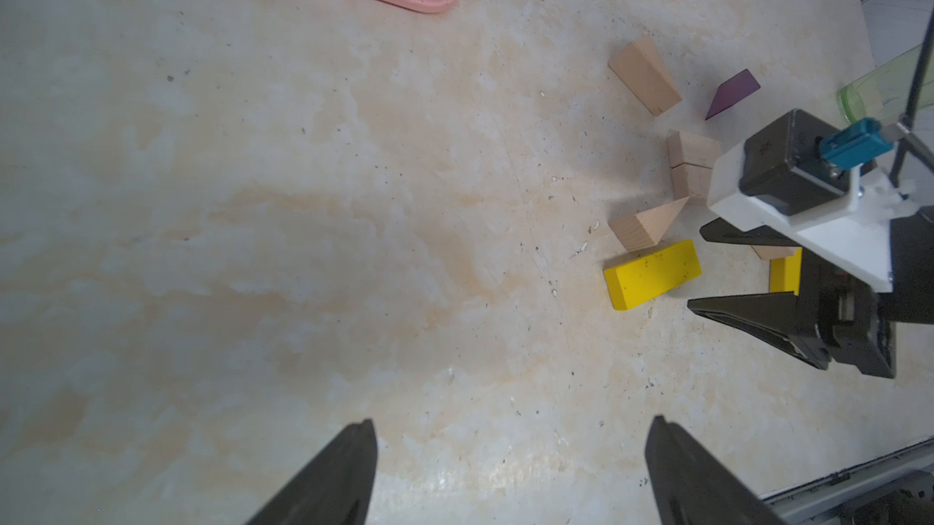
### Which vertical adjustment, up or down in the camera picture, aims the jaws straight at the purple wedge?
up

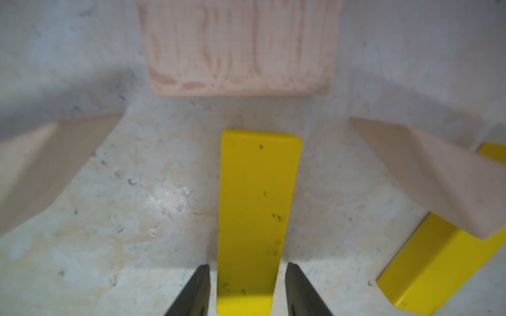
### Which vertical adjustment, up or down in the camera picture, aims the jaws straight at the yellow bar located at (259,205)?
up

